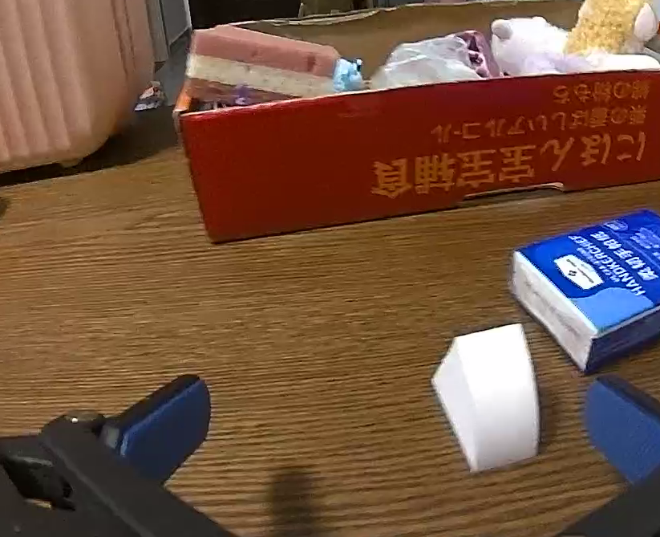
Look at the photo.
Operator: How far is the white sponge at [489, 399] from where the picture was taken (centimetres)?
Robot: Roughly 16.5cm
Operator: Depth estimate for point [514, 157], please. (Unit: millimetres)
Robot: Roughly 292mm
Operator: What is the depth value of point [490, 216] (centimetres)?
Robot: Roughly 29.8cm
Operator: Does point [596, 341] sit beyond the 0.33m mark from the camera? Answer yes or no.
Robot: No
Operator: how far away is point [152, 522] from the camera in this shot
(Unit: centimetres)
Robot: Roughly 6.9cm
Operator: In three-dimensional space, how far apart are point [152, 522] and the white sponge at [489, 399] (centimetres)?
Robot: Roughly 11.7cm
